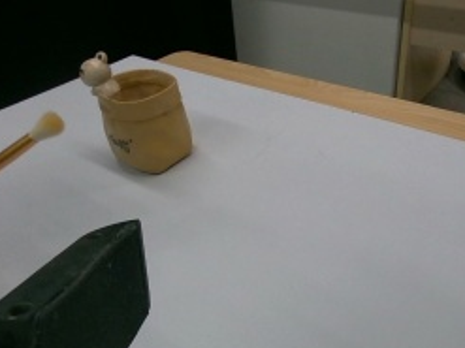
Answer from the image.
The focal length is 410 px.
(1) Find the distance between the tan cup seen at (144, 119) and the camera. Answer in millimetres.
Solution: I'd estimate 361 millimetres.
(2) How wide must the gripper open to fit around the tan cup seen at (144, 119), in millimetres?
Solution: Close to 75 millimetres.
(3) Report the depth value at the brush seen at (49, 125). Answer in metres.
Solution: The depth is 0.222 metres.
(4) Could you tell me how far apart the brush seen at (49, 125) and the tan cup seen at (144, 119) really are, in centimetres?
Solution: Roughly 14.3 centimetres.
